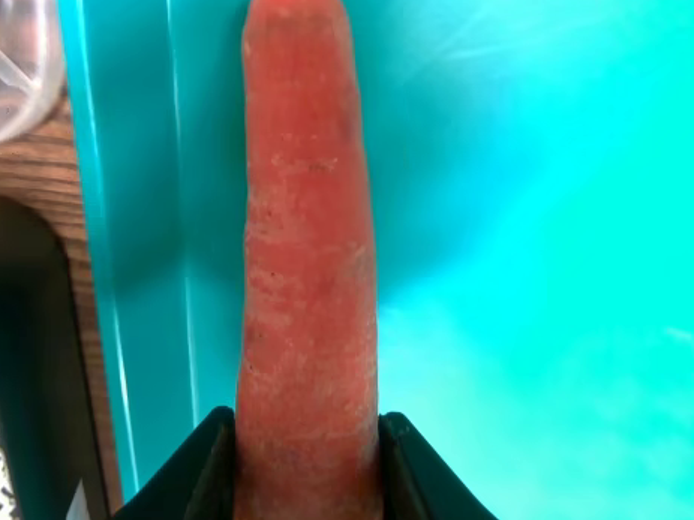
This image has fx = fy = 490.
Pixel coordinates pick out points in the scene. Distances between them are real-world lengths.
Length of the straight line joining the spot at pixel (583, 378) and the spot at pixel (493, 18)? 8.8 cm
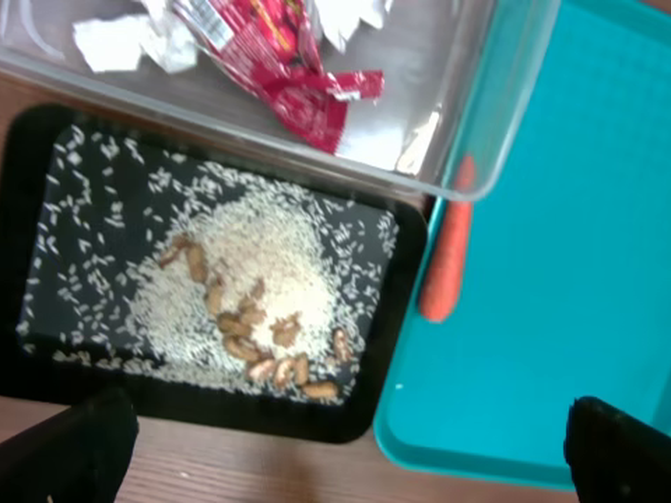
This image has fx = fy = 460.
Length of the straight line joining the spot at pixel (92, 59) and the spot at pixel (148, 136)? 5.5 cm
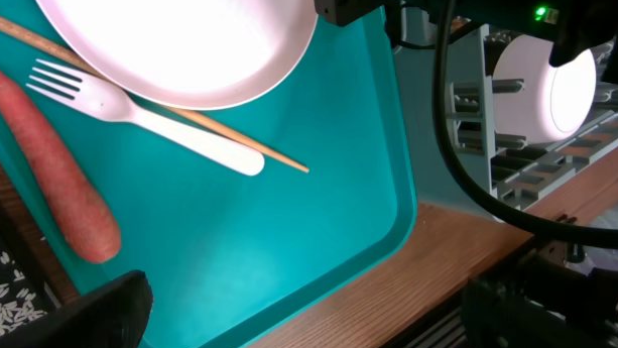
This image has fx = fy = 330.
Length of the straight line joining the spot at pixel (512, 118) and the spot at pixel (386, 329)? 27.8 cm
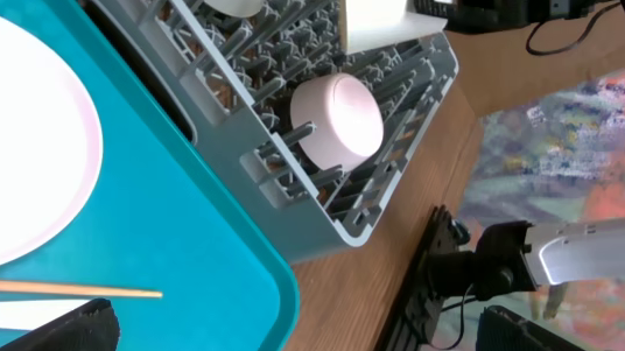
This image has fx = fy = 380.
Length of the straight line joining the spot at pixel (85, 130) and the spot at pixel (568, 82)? 91.7 cm
